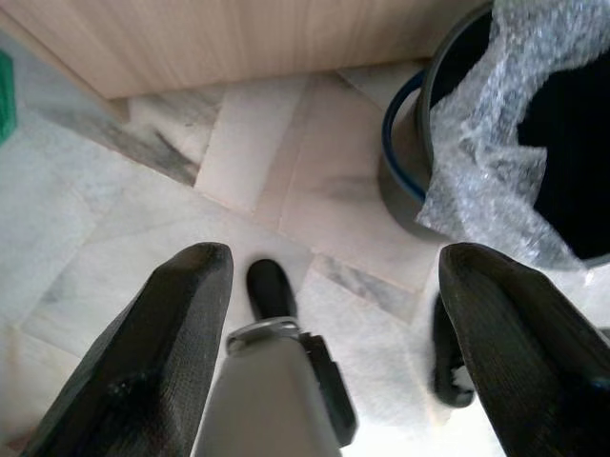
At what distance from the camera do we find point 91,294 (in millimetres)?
634

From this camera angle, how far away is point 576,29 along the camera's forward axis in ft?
1.277

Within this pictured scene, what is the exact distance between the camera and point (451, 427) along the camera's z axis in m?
0.644

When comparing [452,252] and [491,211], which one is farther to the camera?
[491,211]

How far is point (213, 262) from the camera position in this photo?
0.284ft

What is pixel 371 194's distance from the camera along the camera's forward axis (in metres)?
0.671

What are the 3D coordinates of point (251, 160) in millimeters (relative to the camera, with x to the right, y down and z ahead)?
(-98, -115, 663)

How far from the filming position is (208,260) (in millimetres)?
85

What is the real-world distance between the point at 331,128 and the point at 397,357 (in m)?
0.406

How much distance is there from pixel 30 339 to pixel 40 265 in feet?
0.392

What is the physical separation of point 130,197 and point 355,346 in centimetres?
45.0

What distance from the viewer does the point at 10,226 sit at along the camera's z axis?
63.1 centimetres

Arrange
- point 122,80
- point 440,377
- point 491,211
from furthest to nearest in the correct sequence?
point 440,377, point 122,80, point 491,211

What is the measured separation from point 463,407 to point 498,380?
2.207ft

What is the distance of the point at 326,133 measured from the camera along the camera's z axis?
2.213ft

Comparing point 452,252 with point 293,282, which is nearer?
point 452,252

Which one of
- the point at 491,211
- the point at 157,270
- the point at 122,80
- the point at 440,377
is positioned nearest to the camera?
the point at 157,270

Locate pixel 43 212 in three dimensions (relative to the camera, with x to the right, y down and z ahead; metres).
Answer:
(-0.437, -0.025, 0.637)

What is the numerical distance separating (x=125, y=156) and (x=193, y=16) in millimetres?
329

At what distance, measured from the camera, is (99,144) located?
0.649 meters

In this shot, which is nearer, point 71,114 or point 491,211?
point 491,211

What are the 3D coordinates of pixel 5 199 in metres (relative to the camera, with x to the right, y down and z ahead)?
(-0.497, -0.047, 0.634)

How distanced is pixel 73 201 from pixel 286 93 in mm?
399
